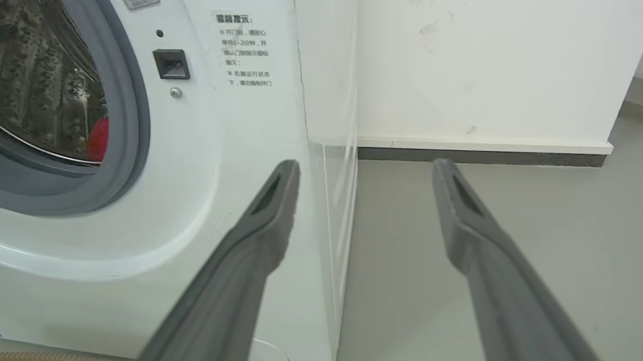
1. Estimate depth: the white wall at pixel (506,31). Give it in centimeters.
70.1cm.
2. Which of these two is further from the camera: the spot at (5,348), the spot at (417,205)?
The spot at (417,205).
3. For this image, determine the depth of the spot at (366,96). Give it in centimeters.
86.7cm.
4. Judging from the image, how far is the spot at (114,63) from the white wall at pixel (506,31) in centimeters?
76.4cm.
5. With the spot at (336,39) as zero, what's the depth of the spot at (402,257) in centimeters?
32.3cm.
